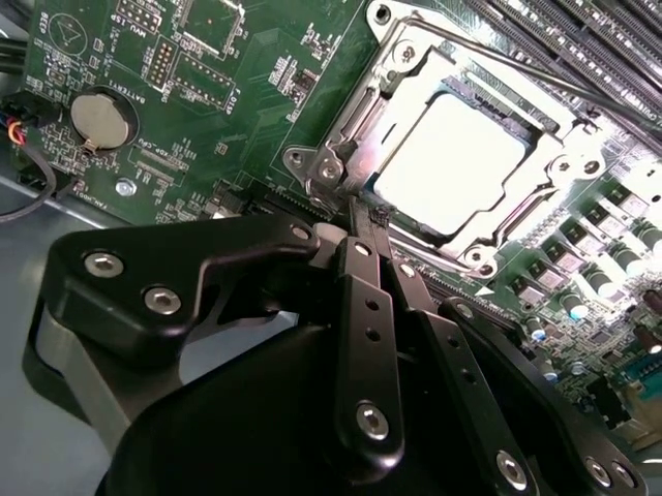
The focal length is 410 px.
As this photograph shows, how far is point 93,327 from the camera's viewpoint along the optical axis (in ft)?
0.219

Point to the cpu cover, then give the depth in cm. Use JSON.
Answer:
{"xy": [358, 114], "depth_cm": 13.8}

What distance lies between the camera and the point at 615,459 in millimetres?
80

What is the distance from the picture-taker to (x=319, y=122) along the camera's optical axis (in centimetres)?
14.6

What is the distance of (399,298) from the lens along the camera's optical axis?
0.357ft

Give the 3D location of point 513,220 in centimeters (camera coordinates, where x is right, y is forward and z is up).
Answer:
(7.2, 15.9, 1.0)

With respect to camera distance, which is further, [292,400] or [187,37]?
[187,37]

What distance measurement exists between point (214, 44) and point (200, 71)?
0.41 inches

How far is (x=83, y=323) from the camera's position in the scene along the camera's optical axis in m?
0.067

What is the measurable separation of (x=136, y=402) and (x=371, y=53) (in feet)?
0.394

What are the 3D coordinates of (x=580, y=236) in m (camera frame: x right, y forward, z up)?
(0.100, 0.161, 0.004)

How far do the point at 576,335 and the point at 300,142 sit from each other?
0.527 feet

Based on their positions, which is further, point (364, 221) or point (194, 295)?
point (364, 221)

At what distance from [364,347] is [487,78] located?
0.103 m

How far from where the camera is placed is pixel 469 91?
13.4 centimetres

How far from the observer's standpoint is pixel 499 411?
76mm

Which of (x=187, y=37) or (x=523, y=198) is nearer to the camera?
(x=187, y=37)

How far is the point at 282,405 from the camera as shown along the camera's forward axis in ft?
0.222
